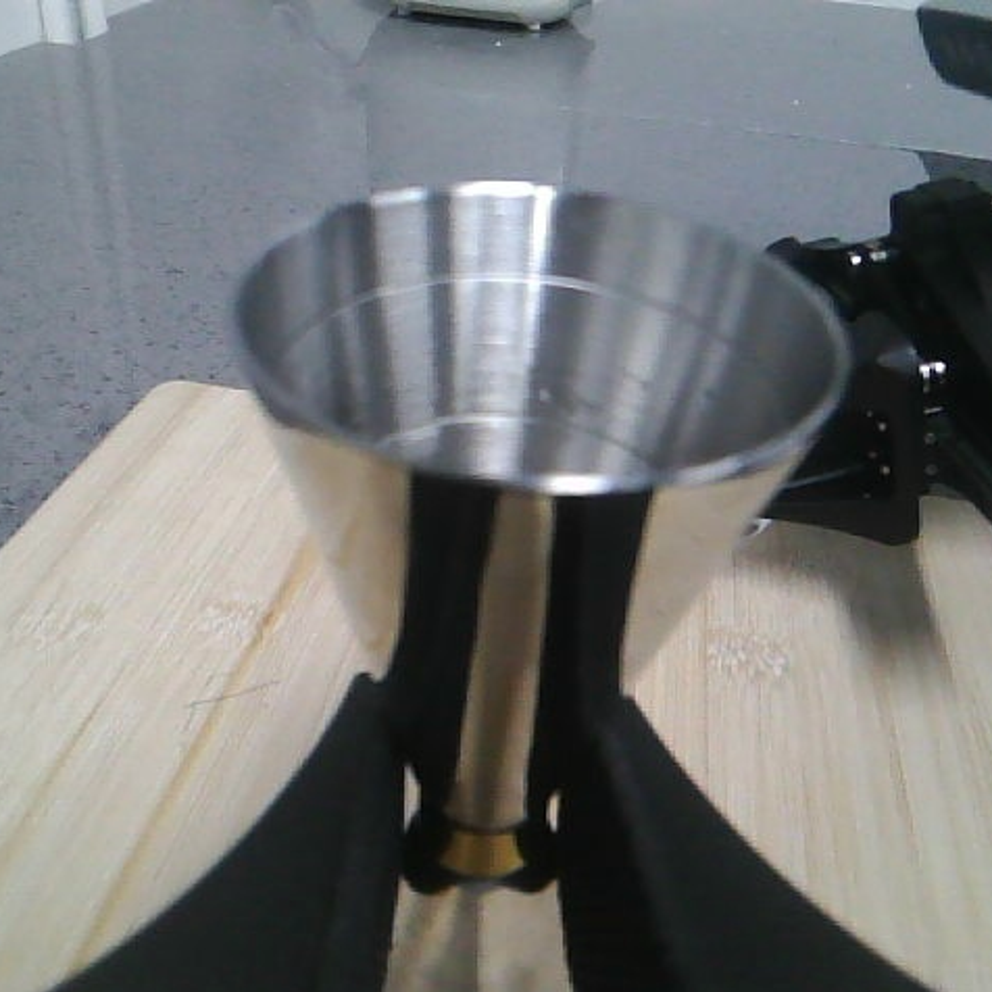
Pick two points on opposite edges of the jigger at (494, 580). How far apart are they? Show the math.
Actual size ≈ 7.0 cm
Edges: (494, 184), (494, 884)
Apparent size = 884 − 184 = 700 px
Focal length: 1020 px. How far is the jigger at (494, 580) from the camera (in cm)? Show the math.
Depth = focal length × actual size ÷ apparent size = 1020 × 7.0 ÷ 700 = 10.2 cm
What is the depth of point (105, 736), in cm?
21.4
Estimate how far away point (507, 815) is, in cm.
9.8
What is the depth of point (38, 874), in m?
0.187
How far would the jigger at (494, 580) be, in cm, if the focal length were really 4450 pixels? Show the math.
Depth = focal length × actual size ÷ apparent size = 4450 × 7.0 ÷ 700 = 44.5 cm
